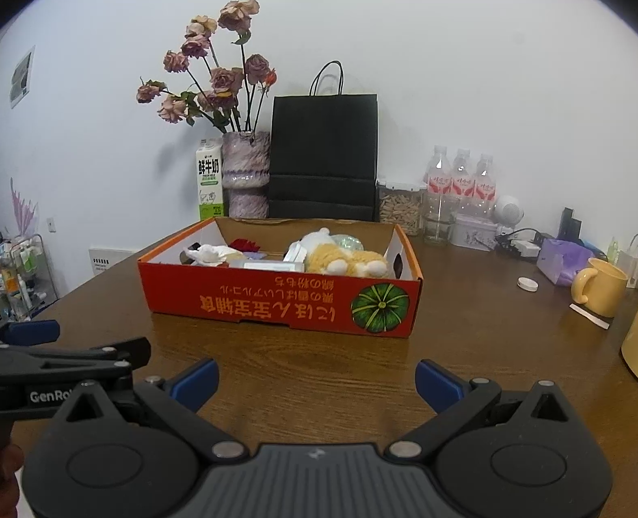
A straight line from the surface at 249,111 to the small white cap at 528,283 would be 75.9 centimetres long.
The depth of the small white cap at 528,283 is 44.3 centimetres.
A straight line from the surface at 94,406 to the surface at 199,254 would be 33.8 centimetres long.
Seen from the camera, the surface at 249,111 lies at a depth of 73.0 centimetres.
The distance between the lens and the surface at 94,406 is 6.0 centimetres.
